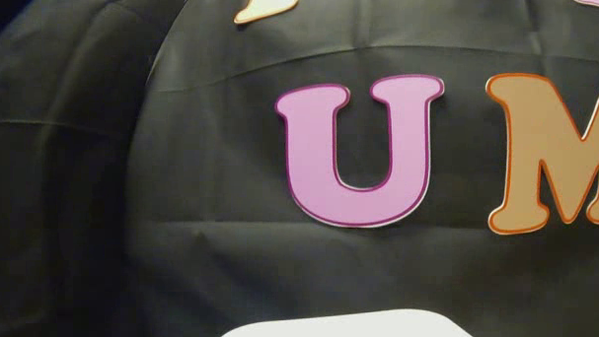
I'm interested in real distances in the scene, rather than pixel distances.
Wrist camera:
The direct distance between the point at column 137, row 303 and the point at column 361, row 16 works out to 92.1 centimetres.
The segment joining the point at column 304, row 110 and the point at column 208, row 95 has a length of 27.1 centimetres.
Looking through the camera, the point at column 280, row 306 is about 58.8 centimetres away.
Taking depth into account, the point at column 280, row 306 and the point at column 458, row 32 are 71.2 centimetres apart.
